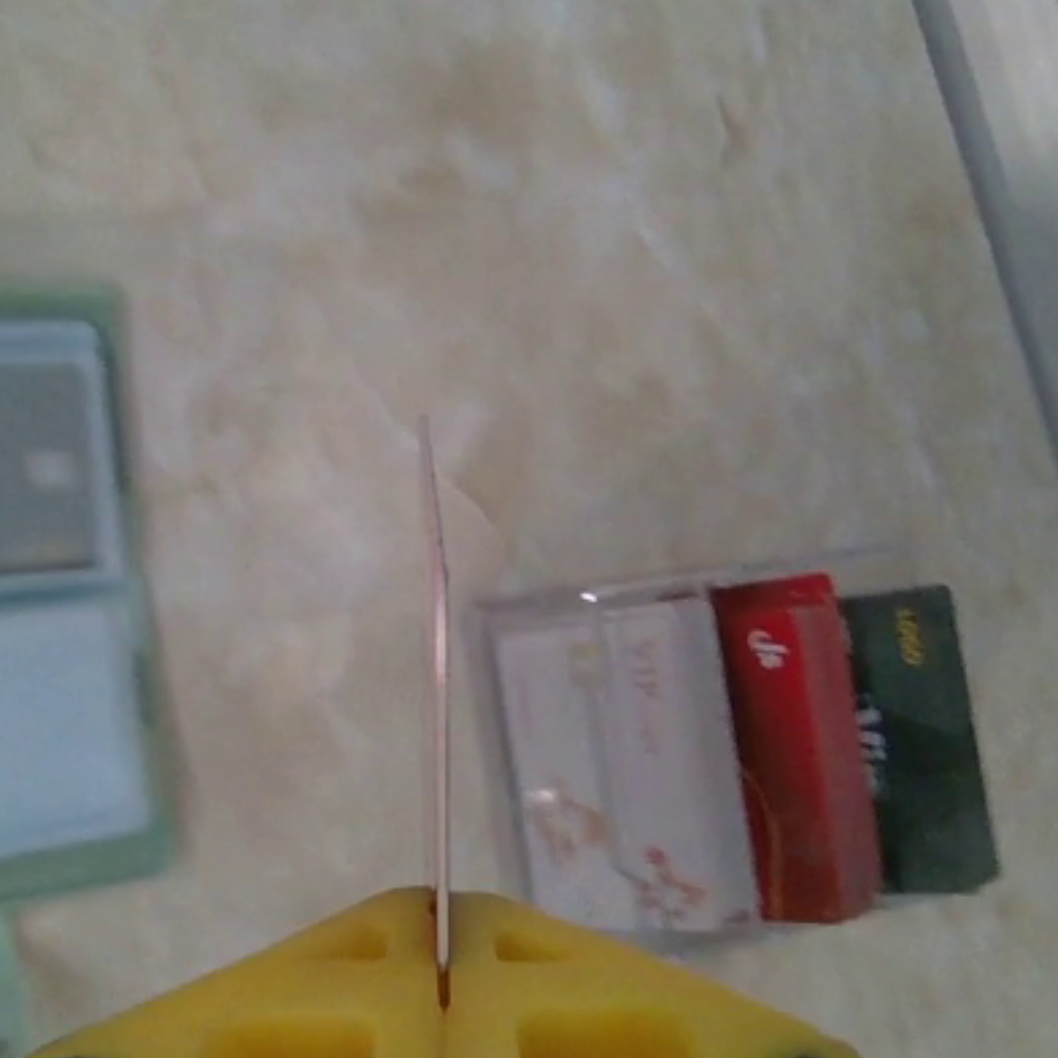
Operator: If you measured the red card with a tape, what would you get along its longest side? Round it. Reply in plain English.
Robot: I make the red card about 9cm.
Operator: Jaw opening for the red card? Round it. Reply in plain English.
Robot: 3cm, roughly.
